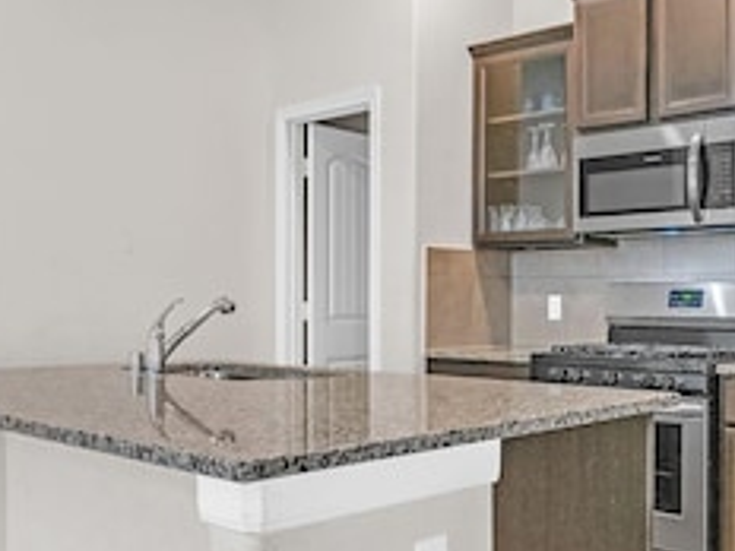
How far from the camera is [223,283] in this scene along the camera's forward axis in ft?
15.2

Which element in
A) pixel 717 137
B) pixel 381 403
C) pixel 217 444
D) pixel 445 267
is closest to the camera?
pixel 217 444

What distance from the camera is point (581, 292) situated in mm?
4526

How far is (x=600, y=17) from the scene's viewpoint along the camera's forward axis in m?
4.05

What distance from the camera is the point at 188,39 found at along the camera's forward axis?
4572mm

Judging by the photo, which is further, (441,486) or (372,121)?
(372,121)

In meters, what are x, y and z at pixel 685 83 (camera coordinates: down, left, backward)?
(-0.73, -1.21, -3.77)

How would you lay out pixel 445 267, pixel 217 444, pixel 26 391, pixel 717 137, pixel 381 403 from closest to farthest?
pixel 217 444 → pixel 381 403 → pixel 26 391 → pixel 717 137 → pixel 445 267

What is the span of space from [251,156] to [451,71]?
1.03 metres

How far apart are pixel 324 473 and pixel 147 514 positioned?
1144 millimetres

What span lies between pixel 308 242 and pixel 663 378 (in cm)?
201

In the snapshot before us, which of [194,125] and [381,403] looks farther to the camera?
[194,125]

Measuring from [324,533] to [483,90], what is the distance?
131 inches

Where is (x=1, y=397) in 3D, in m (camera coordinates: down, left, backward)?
(0.27, 0.81, -2.27)

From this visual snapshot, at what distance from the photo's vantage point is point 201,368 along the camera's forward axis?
10.8 feet

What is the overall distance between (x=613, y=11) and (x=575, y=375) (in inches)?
57.9

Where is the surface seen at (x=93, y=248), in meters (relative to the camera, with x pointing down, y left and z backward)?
(-0.11, 1.10, -4.10)

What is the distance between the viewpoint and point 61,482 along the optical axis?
2850 millimetres

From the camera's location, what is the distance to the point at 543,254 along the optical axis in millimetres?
4704

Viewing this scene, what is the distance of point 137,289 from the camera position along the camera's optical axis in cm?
428

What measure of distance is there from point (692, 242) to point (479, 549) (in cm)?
266

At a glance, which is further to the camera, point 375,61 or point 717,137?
point 375,61

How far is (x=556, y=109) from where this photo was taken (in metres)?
4.39
